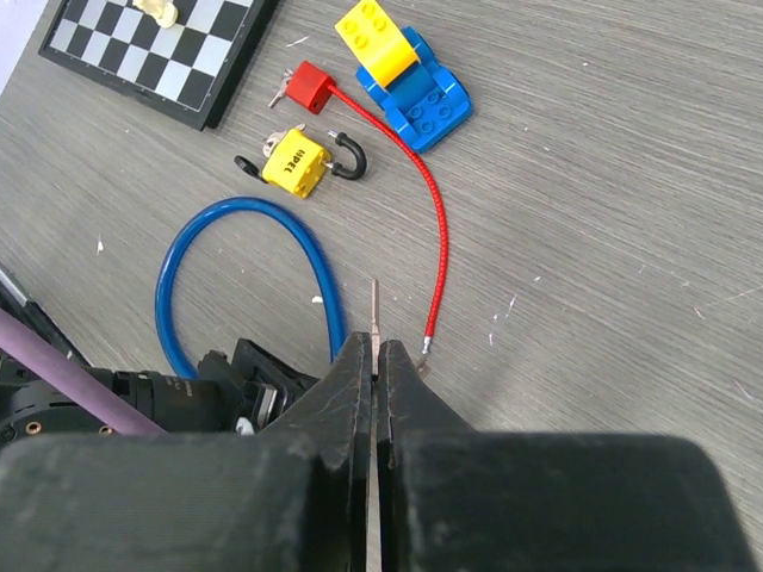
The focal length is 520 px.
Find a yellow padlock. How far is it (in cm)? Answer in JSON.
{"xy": [298, 160], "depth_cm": 41.2}
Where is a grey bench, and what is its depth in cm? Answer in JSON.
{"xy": [653, 237], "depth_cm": 31.9}
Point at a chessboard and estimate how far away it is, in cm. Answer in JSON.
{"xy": [147, 53], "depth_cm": 52.3}
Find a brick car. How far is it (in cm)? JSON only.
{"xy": [410, 78], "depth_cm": 36.9}
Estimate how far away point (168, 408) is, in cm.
26.6
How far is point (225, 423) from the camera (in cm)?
28.2
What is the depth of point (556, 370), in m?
0.331
